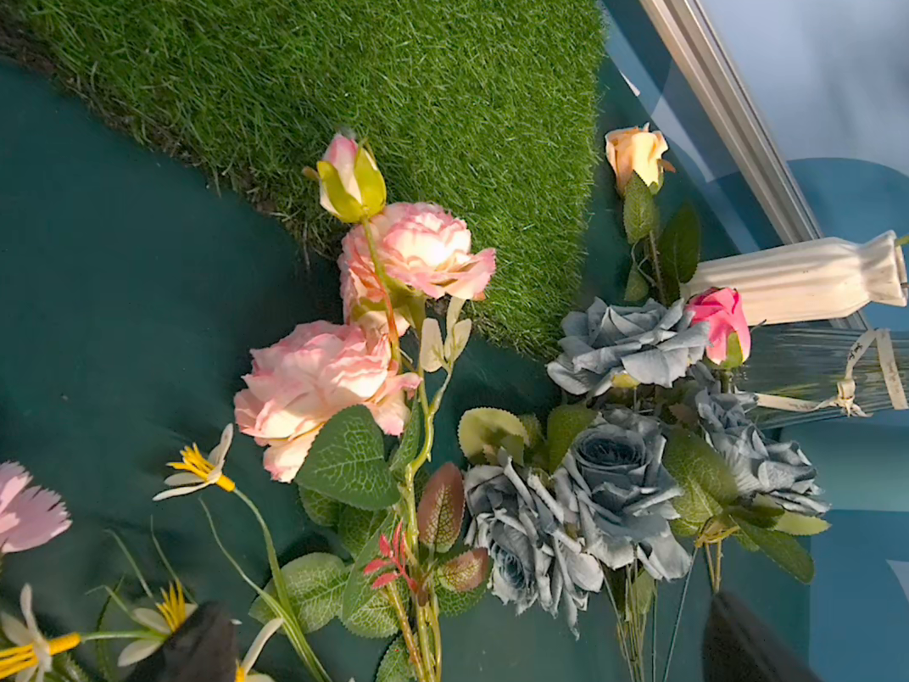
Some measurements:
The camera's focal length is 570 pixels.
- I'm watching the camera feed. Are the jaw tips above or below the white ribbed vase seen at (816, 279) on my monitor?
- The jaw tips appear below the white ribbed vase seen at (816, 279) in the image.
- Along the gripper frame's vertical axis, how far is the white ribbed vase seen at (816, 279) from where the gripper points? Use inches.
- Move 4 in down.
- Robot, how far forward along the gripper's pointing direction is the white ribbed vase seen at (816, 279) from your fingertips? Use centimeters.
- About 31 cm, forward only.
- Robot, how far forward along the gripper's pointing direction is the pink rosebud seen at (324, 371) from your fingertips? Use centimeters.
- About 12 cm, forward only.
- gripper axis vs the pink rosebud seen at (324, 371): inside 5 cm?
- no
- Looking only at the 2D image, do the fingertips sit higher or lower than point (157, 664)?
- In the 2D image, the fingertips appear higher than point (157, 664).
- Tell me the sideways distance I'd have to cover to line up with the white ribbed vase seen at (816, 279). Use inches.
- Just about 10 in right.
